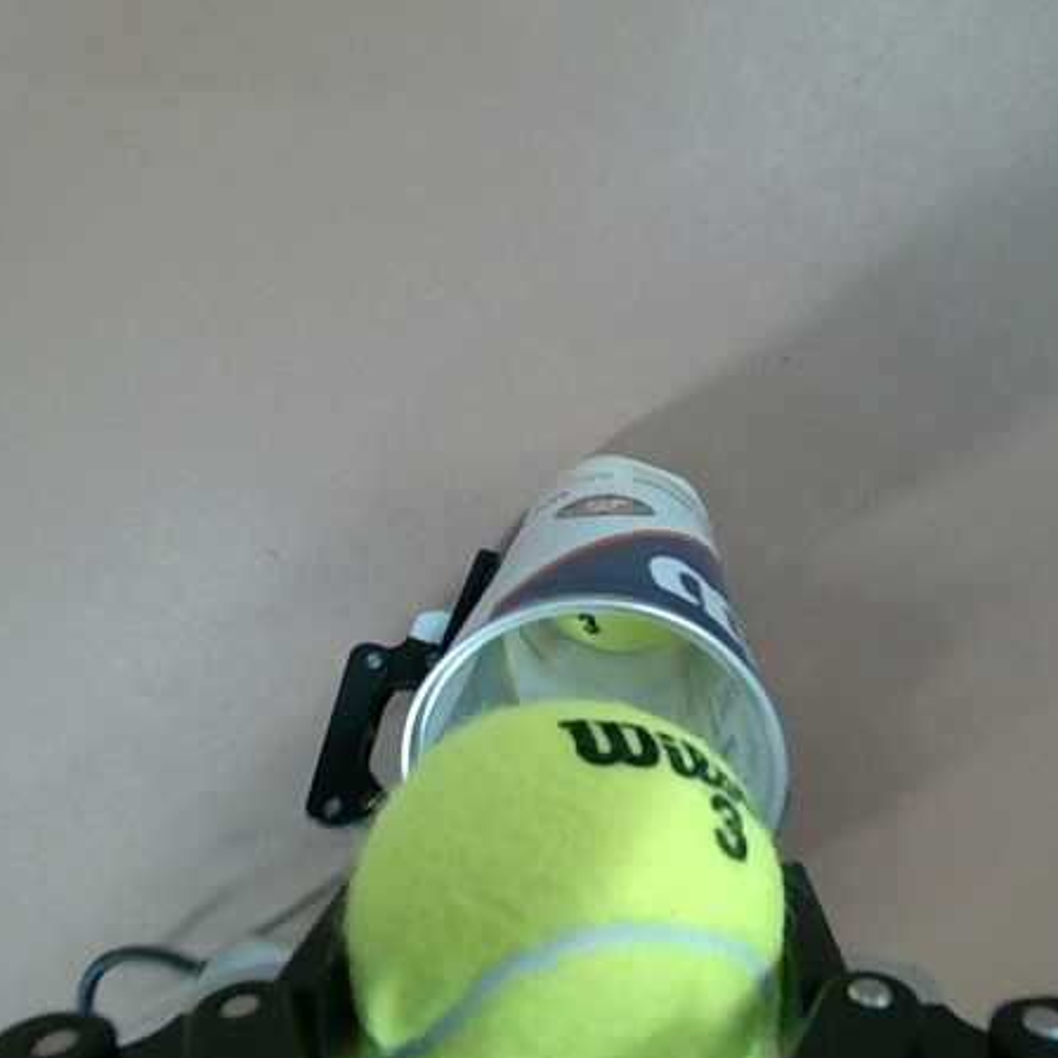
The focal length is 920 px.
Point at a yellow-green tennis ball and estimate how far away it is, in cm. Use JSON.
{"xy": [567, 912], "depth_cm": 12.2}
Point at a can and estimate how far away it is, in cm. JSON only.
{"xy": [619, 541], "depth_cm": 22.0}
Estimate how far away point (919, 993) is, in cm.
11.3
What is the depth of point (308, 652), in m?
0.388
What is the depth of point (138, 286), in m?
0.349
